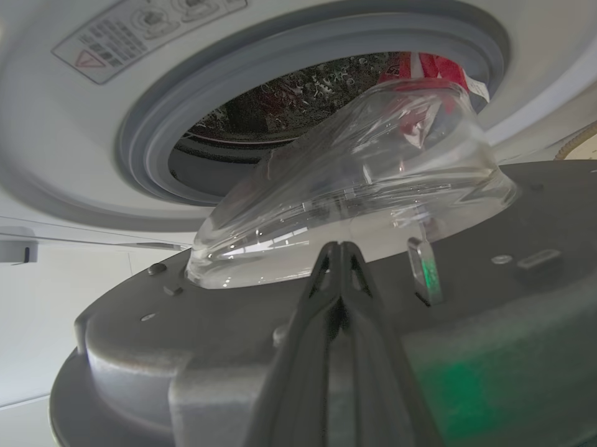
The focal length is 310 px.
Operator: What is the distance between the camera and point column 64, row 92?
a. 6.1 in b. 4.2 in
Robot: a. 6.1 in
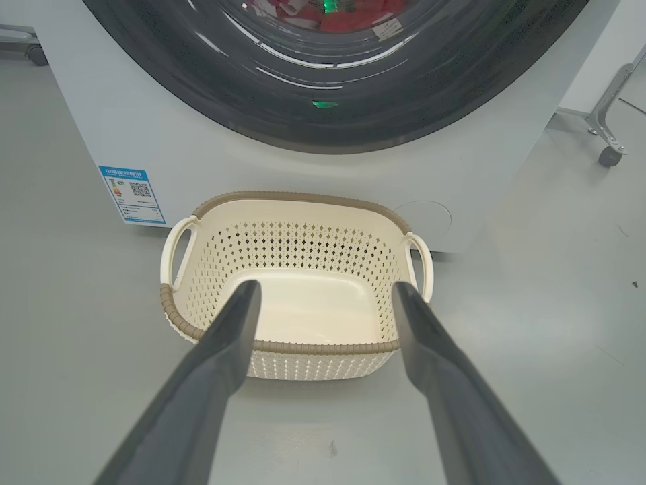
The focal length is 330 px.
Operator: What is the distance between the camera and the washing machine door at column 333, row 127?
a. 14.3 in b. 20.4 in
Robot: a. 14.3 in
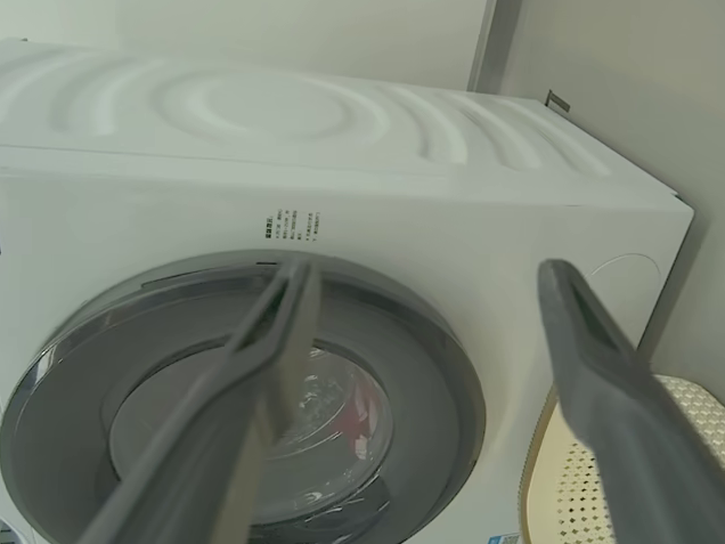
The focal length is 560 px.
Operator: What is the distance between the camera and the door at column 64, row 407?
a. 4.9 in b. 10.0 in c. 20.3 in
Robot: c. 20.3 in
